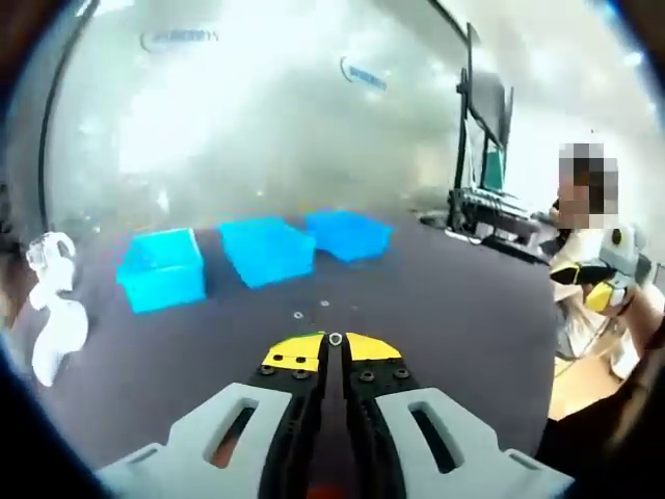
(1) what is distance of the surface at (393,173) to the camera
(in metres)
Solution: About 0.904 m from the camera.
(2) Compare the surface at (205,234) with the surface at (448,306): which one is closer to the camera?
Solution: It's the surface at (448,306).
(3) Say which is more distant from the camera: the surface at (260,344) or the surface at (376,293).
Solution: My answer is the surface at (376,293).
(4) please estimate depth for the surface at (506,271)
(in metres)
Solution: That's 0.391 m.
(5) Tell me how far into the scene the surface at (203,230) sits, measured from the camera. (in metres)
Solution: The surface at (203,230) sits about 0.504 m away.
